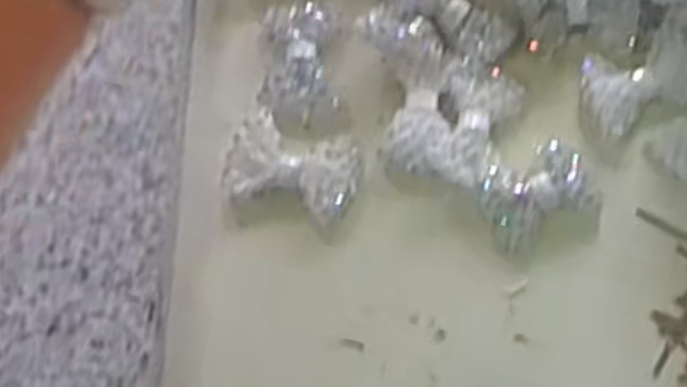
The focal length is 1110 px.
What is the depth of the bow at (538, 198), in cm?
45.3
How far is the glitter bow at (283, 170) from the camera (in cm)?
45.4
